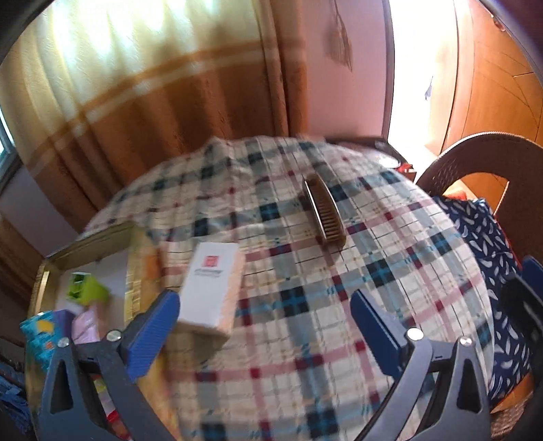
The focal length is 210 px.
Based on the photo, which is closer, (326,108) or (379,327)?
(379,327)

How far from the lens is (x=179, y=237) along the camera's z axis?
22.3 cm

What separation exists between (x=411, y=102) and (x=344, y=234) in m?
1.24

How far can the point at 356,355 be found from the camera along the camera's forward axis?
123mm

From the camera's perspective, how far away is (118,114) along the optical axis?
41.2 centimetres

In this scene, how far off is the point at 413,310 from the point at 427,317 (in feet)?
0.05

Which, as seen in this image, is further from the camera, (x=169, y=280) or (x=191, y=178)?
(x=191, y=178)

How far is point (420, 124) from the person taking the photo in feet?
3.55

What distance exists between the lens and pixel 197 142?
56.0cm

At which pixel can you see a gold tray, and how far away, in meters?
(133, 267), 0.143 meters

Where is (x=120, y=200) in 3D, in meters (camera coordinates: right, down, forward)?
(-0.254, -0.036, 0.285)

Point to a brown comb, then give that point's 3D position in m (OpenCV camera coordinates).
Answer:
(323, 212), at (0.052, -0.008, 0.204)

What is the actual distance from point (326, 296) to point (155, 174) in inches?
12.57

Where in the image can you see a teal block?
[41,335]

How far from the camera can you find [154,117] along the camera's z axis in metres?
0.44

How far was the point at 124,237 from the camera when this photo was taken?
19.3cm

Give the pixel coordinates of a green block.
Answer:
(88,288)

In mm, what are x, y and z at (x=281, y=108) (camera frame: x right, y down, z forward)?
(28, -306, 514)

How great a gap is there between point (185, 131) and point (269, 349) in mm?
591

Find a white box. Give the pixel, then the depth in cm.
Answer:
[211, 288], 15.1 cm

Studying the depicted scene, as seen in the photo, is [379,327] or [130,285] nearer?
[379,327]

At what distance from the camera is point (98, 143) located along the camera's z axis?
413mm
